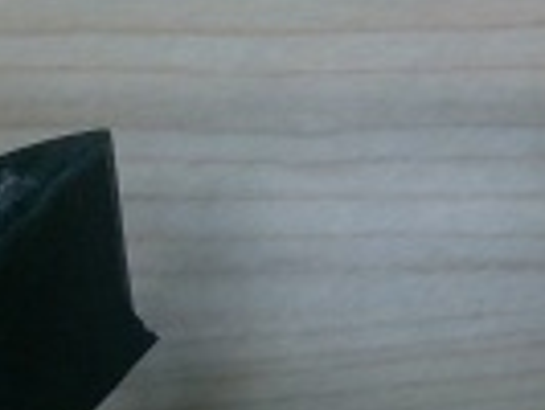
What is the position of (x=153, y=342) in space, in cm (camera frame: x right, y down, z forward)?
(-1.3, 1.6, 11.2)

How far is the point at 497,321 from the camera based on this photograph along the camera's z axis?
0.357 ft

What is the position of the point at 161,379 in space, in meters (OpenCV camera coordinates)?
(-0.013, 0.021, 0.116)

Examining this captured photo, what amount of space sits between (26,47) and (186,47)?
0.024 metres

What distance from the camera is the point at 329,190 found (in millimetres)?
121

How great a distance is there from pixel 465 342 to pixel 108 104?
0.201 feet

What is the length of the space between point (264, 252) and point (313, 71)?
2.8 centimetres

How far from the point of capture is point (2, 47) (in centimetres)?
14.3

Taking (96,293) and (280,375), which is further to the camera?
(280,375)

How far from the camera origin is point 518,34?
124 millimetres

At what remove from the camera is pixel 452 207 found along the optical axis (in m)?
0.116

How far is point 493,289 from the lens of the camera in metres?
0.110

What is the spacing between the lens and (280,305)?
4.57 inches

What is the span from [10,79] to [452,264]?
71mm

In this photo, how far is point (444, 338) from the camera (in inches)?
4.30

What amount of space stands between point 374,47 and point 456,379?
0.050 meters

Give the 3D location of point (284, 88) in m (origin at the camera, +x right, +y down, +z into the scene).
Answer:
(0.002, -0.017, 0.129)

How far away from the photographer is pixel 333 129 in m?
0.125

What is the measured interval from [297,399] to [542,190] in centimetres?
4.1
